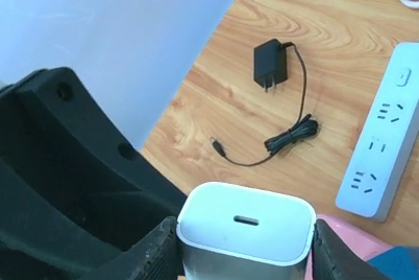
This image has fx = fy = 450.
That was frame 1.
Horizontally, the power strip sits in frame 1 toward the right.
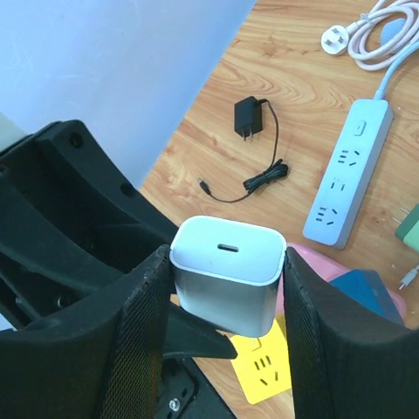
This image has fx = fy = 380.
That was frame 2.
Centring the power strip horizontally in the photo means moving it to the left.
